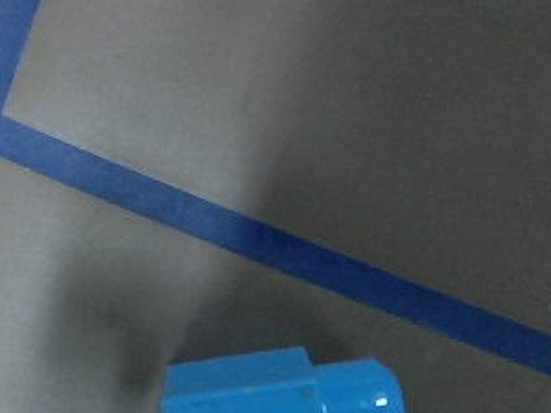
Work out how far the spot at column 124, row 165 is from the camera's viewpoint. 21.6 centimetres
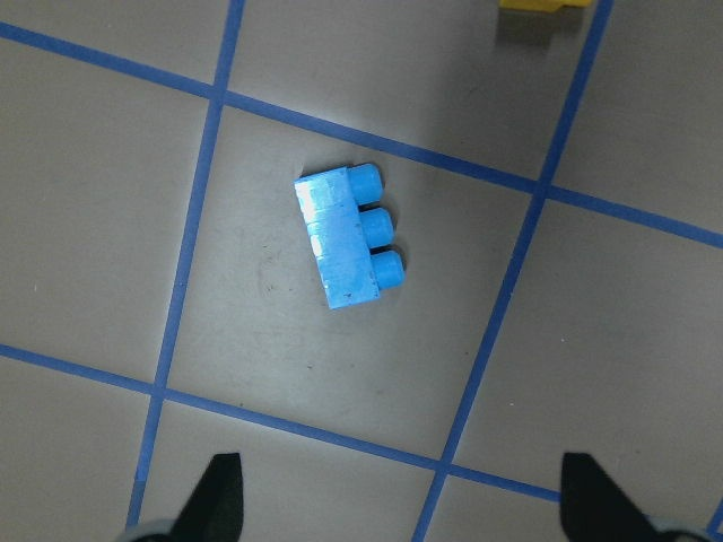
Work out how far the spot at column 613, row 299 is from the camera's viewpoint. 40.6 centimetres
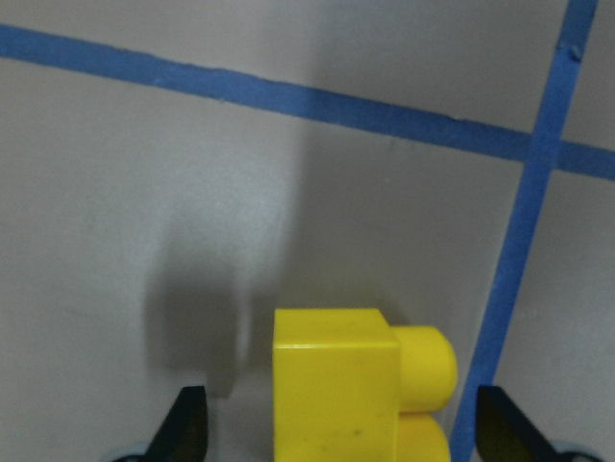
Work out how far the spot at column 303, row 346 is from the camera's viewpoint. 12.5 centimetres
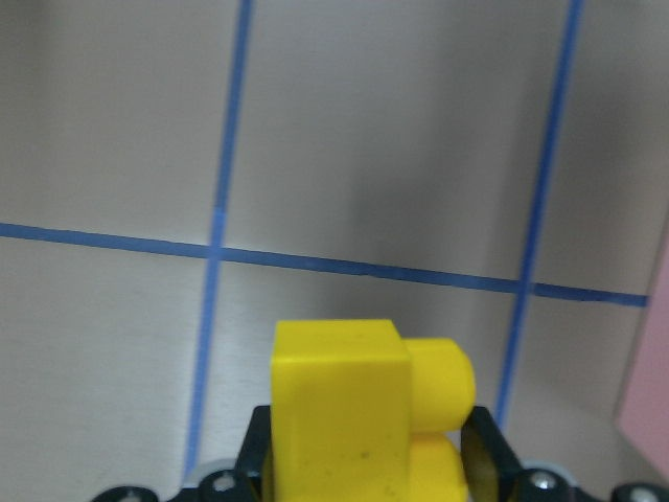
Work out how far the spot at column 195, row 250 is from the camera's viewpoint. 37.1 centimetres
